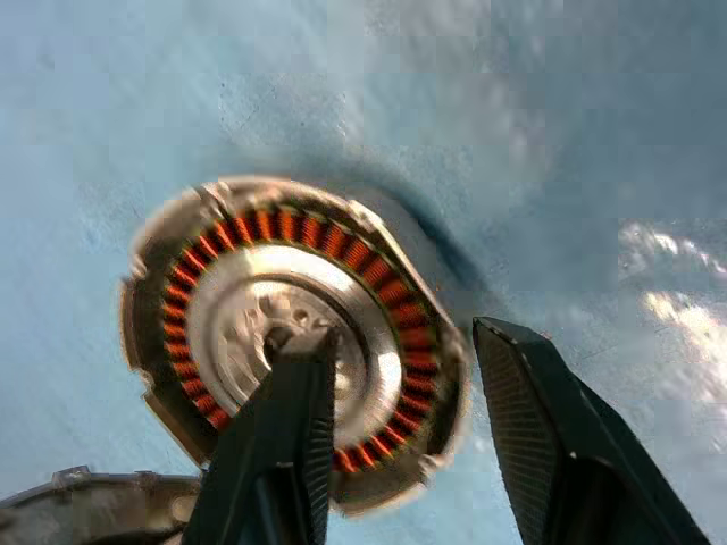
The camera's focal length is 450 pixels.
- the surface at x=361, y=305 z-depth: 10.8 centimetres
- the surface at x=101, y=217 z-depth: 15.3 centimetres
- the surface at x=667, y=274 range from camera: 10.0 centimetres
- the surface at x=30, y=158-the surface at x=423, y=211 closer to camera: the surface at x=423, y=211
